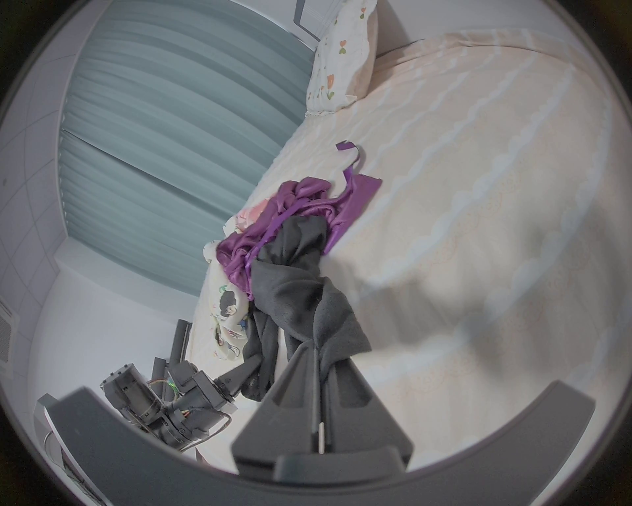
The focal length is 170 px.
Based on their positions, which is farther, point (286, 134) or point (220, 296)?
point (286, 134)

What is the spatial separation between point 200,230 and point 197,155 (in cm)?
81.9

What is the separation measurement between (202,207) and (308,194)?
1.66m

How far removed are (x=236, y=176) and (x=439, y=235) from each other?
1588mm

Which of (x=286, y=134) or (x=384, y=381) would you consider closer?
(x=384, y=381)

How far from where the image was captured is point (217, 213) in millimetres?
1544

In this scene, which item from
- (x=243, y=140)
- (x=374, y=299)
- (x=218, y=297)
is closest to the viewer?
(x=374, y=299)

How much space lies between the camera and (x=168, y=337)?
1984 millimetres

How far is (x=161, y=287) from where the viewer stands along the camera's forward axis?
205.7cm

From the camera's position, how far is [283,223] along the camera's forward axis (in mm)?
233

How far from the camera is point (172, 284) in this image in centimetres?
215.2

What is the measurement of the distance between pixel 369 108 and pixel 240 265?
415mm

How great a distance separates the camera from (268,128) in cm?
111.1

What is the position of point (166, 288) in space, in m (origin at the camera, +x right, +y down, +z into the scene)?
(-2.337, 0.544, 2.122)

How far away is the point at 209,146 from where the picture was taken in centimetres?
109.8

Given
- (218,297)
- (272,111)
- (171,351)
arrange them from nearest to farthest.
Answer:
1. (218,297)
2. (272,111)
3. (171,351)

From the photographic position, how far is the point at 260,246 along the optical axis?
0.745ft

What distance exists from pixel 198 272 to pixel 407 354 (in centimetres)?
264.7

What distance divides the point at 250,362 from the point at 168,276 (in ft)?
9.14

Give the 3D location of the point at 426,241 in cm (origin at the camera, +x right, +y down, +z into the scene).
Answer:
(9.6, -1.0, 13.2)

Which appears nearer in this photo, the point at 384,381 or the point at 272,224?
the point at 384,381

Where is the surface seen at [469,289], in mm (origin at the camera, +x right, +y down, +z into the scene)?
(107, 25, 92)

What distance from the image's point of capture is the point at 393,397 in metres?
0.10
